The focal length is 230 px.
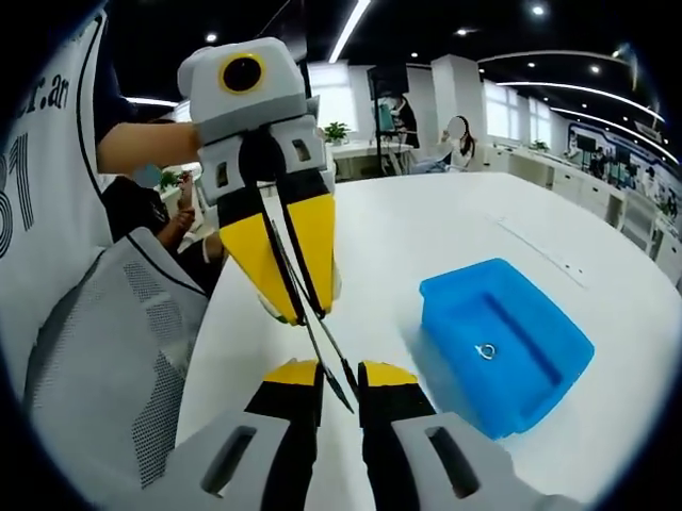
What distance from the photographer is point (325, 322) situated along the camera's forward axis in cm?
24.9

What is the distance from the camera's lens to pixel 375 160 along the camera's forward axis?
219.8 cm

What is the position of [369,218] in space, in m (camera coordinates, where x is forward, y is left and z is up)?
(0.486, -0.056, 0.092)

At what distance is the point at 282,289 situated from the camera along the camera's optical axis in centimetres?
7.7

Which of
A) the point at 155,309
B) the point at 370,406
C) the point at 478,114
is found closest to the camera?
the point at 370,406

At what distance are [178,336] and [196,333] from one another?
0.107 ft

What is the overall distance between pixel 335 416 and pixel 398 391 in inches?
4.44

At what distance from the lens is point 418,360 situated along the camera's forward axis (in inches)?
7.51

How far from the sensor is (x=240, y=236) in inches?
3.34

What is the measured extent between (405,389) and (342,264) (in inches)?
10.72

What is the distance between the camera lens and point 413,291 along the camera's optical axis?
0.900 feet

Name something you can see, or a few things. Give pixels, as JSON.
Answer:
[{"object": "tweezers", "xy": [337, 390]}]

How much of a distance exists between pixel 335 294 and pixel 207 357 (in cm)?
22.4

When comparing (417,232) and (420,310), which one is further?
(417,232)

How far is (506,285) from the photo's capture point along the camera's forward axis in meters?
0.21

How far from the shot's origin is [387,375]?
0.285 ft

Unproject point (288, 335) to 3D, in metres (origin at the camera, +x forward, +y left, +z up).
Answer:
(0.234, 0.061, -0.083)

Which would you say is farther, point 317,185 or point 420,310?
point 420,310
